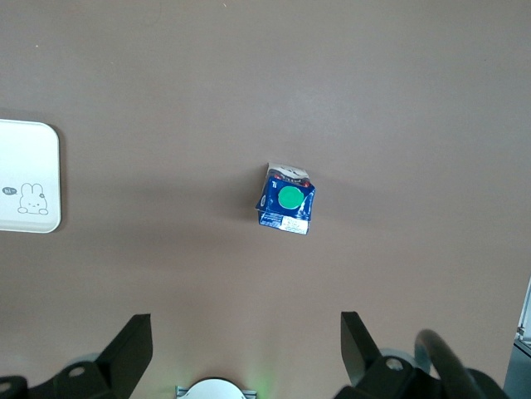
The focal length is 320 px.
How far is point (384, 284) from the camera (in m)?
0.69
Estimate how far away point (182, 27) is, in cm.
59.1
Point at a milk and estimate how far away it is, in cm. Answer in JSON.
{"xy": [287, 199], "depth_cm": 46.0}
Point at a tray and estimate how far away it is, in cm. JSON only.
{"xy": [24, 177], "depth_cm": 62.6}
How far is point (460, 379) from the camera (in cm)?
9.4
